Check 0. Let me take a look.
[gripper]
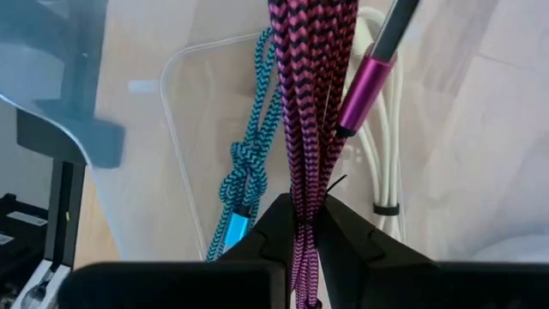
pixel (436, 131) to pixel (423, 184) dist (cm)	3
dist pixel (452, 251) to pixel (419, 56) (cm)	11
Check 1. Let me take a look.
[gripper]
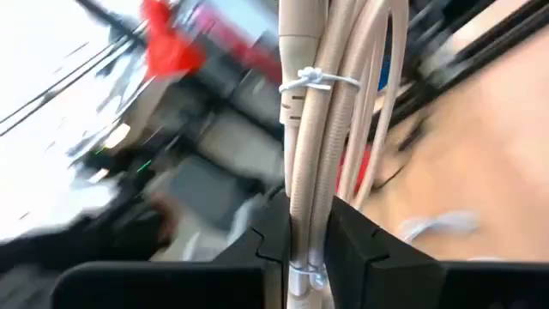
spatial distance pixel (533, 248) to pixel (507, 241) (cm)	3
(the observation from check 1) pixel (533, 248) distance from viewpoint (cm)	36
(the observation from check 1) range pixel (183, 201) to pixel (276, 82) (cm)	134
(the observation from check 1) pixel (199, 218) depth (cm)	175
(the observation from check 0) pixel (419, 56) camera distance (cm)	14
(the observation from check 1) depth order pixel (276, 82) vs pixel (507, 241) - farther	pixel (276, 82)
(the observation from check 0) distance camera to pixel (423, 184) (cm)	15
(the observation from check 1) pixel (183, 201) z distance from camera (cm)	171
